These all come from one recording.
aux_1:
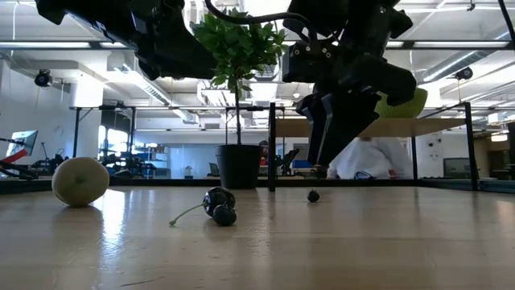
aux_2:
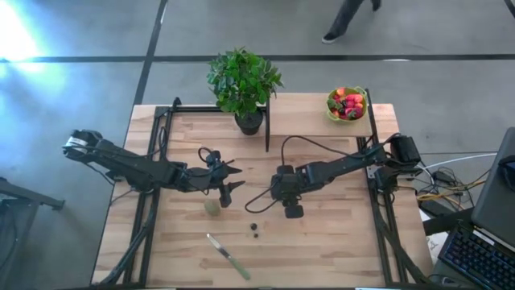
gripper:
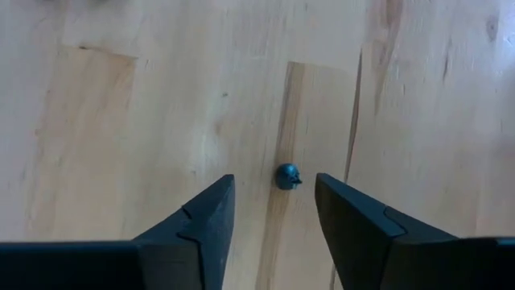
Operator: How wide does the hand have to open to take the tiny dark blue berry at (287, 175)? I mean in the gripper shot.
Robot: Approximately 14mm.
